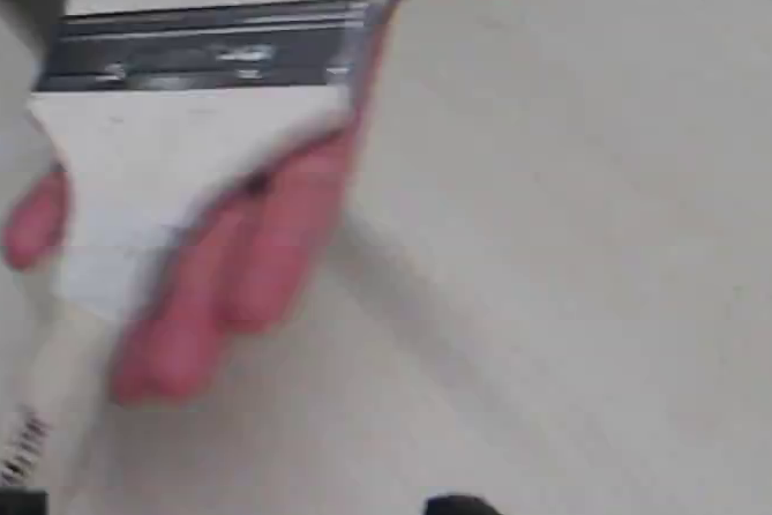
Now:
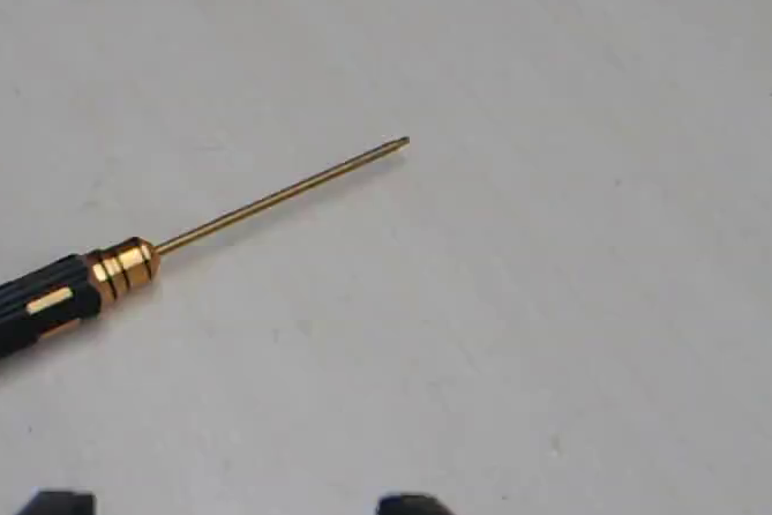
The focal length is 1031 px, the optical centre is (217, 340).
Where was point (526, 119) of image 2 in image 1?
out of view
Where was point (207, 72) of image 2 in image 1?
out of view
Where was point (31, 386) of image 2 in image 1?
out of view
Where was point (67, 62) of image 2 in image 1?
out of view
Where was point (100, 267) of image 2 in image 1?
out of view
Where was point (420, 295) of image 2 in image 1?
out of view
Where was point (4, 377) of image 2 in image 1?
out of view
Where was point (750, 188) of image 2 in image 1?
out of view
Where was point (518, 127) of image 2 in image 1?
out of view
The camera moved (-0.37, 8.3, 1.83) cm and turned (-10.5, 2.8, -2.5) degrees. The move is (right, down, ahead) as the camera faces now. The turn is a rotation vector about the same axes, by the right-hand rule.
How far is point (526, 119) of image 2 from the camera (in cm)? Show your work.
Same point in image 1: out of view, so can't triangulate
Estimated depth ≈ 30.4 cm
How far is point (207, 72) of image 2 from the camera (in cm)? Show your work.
Same point in image 1: out of view, so can't triangulate
Estimated depth ≈ 30.7 cm
